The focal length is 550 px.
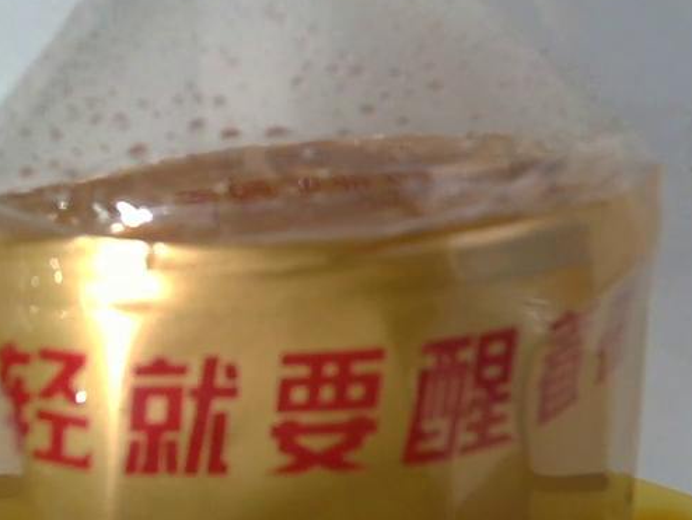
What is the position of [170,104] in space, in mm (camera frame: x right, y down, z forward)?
(-26, -23, 81)

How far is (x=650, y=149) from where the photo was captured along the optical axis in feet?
0.41

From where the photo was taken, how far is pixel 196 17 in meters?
0.08

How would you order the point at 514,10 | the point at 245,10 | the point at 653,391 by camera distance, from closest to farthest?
the point at 245,10 < the point at 514,10 < the point at 653,391

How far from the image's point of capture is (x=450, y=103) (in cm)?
8.7

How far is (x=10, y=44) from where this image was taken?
99 mm

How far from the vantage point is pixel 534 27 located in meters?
0.11

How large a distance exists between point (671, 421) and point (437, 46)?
12.0cm

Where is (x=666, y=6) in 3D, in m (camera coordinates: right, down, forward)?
(0.065, -0.052, 0.117)

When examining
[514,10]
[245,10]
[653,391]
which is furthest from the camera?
[653,391]

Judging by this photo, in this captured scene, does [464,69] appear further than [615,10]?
No

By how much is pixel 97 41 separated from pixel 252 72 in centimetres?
2.3

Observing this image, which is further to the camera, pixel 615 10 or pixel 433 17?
pixel 615 10

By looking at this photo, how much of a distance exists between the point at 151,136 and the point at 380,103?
3.5cm

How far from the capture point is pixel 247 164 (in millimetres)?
85

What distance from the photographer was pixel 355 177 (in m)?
0.09

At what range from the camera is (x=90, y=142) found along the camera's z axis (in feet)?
0.27

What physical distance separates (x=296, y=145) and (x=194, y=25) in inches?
0.88

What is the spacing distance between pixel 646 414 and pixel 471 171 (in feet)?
0.31

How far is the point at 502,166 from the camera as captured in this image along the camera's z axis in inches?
3.59

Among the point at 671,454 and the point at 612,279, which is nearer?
the point at 612,279

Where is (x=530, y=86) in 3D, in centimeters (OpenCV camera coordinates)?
(2.8, -2.7, 8.7)
